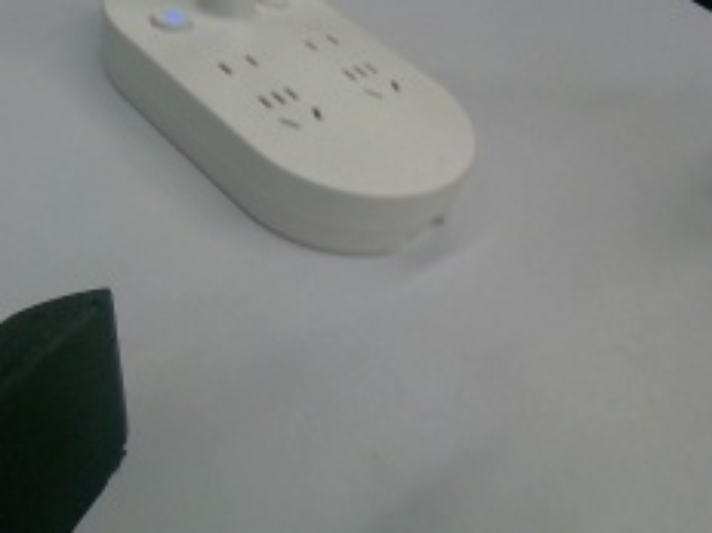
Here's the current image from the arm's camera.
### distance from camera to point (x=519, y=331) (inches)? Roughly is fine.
Close to 10 in.

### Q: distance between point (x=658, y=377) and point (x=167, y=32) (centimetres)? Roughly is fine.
Best guess: 23 cm.

